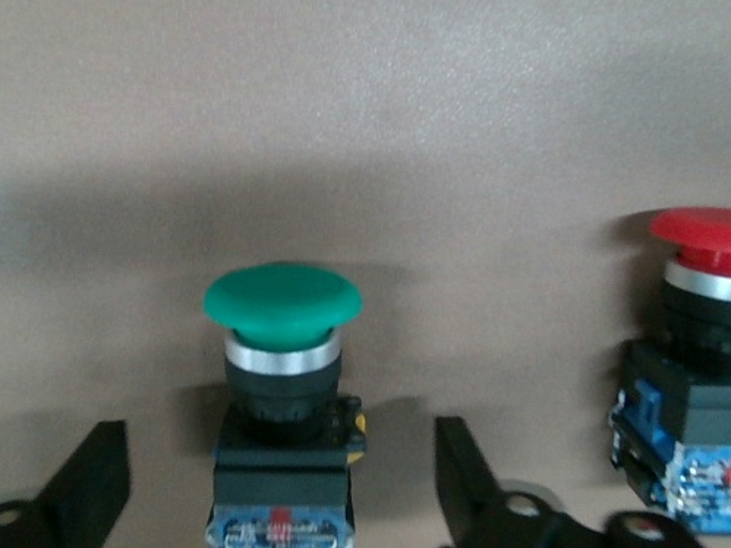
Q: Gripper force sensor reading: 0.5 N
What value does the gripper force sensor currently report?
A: 0.5 N
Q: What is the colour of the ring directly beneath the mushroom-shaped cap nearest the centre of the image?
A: The ring is silver.
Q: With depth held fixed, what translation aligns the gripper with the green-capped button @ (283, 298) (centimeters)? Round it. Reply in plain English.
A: Shift 0 cm right and 5 cm up.
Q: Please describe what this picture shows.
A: The picture shows two mushroom-head push buttons, one green and one red and partly cut off at the right edge, against a plain greyish-beige surface, with black gripper fingers visible along the bottom.
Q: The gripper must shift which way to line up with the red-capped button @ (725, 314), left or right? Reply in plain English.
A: right
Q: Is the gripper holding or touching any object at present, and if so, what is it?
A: The gripper does not appear to be holding or touching anything.
